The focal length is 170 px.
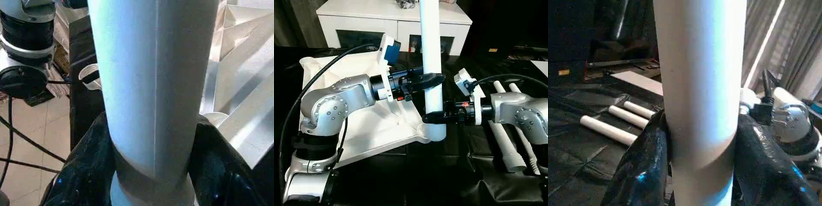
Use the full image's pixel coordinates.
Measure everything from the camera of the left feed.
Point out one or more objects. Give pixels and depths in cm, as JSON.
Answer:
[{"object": "leg", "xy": [154, 86], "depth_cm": 5.9}]

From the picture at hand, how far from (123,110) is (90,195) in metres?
0.033

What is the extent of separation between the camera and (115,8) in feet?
0.162

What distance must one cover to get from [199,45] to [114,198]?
8.5 centimetres

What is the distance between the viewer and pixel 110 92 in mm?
66

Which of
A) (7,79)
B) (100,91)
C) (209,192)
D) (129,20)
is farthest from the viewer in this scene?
(100,91)

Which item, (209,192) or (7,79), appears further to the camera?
(7,79)

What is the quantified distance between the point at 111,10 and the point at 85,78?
0.365 m

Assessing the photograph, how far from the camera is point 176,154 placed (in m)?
0.076

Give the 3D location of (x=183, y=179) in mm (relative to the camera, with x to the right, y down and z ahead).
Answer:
(24, 39, 87)

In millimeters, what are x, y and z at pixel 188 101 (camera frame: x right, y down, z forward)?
(19, -1, 65)

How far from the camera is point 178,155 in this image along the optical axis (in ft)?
0.253

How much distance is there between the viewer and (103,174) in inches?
2.63

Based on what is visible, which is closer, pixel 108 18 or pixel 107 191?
pixel 108 18

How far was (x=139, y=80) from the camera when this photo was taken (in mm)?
58

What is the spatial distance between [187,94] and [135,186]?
0.169 feet

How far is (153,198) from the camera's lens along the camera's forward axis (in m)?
0.085

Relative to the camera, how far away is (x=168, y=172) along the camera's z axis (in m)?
0.079
